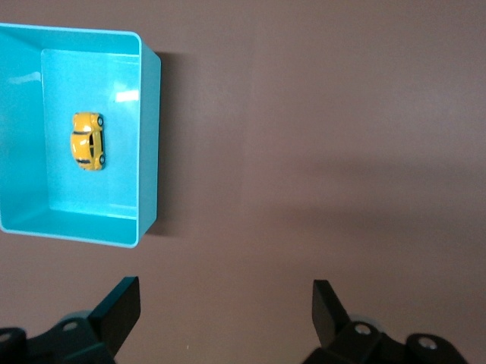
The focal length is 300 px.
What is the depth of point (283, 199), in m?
0.535
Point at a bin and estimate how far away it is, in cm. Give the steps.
Pixel: (149, 136)
Edges: (75, 240), (81, 29)
Size in pixels = √((81 - 75)² + (240 - 29)²) = 211 px
Physical size ≈ 32.4 cm
Distance = focal length · physical size / size in pixels = 300 · 32.4 / 211 = 46.1 cm
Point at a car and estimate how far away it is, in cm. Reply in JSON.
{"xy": [87, 141], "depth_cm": 50.9}
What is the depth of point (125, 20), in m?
0.499
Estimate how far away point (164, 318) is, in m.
0.602
